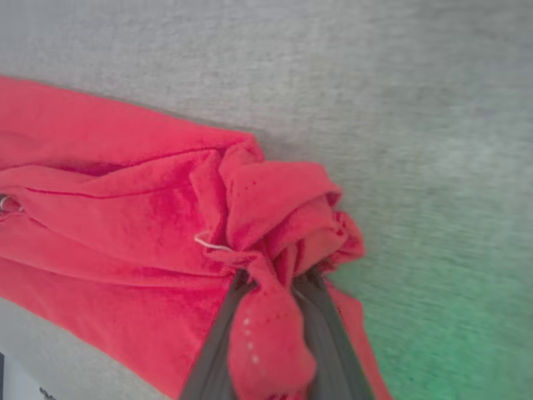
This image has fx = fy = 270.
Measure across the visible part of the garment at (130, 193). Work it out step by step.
Physical size ≈ 12.3 cm
Endpoints: (94, 345), (151, 111)
Apparent size = √((151 − 94)² + (345 − 111)²) = 241 px
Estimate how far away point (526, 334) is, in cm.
7.9
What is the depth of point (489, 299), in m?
0.08
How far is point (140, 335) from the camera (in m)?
0.13
